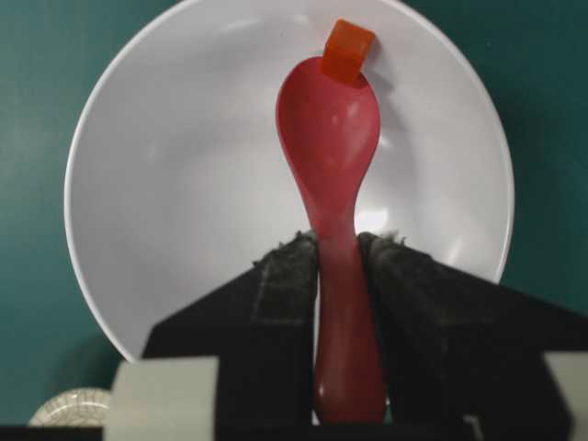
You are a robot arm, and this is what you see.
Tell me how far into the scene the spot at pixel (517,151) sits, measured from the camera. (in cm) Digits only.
27.3
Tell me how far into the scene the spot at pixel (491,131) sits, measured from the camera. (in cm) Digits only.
21.5
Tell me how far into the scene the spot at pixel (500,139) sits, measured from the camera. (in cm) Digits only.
21.3
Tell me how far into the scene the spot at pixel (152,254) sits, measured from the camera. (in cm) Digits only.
24.3
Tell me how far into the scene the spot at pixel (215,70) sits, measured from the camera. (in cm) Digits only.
24.4
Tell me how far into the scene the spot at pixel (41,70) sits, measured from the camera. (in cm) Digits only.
28.5
